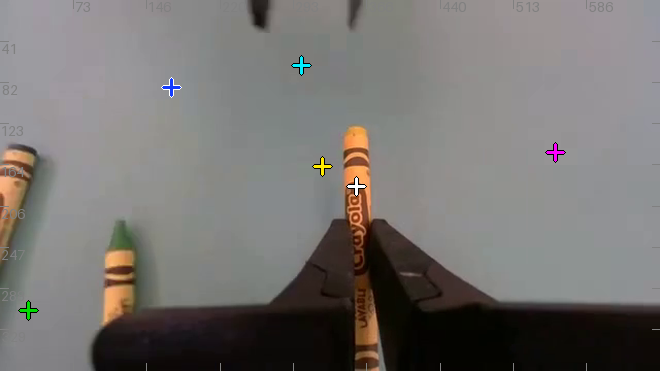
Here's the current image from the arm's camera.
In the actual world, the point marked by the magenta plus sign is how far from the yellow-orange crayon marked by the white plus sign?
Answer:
5 inches
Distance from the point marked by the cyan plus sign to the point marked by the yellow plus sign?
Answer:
2 inches
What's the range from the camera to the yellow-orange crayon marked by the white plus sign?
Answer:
4 inches
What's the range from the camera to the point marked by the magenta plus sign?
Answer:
6 inches
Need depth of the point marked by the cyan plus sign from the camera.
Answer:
6 inches
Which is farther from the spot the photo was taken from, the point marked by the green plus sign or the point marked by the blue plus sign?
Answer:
The point marked by the blue plus sign
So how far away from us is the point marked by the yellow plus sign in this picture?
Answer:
6 inches
